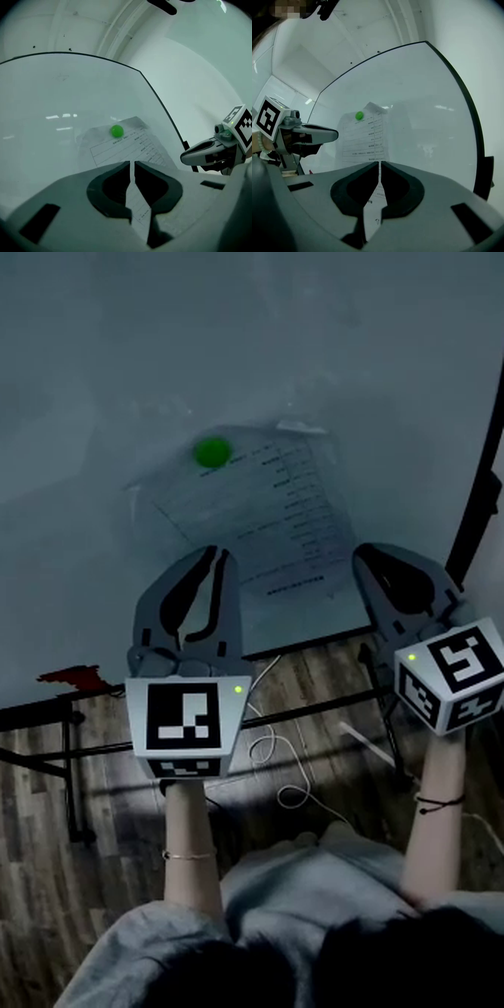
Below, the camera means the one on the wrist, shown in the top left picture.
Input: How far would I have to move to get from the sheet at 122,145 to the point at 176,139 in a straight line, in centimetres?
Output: About 26.8 cm apart.
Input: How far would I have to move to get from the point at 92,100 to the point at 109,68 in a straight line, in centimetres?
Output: About 25.8 cm apart.
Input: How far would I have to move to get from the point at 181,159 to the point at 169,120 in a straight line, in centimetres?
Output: About 24.1 cm apart.
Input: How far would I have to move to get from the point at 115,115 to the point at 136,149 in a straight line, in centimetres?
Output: About 10.6 cm apart.
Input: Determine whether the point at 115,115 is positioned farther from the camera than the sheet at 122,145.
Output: Yes
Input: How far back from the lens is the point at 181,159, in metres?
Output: That's 0.144 m.
